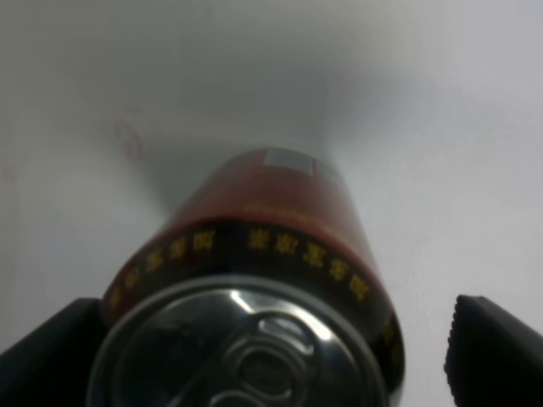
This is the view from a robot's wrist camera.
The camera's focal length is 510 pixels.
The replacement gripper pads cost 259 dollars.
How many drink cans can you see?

One

What depth would a depth sensor at the camera report for the point at (267, 210) in metres?

0.096m

Of the can located at (264, 230) and the point at (485, 281), which one is farther from the camera?

The point at (485, 281)

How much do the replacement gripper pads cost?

259 dollars

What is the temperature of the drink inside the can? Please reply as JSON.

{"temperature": null, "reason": "can't tell from the photo"}

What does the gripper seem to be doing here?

Reaching for or grasping a drink can

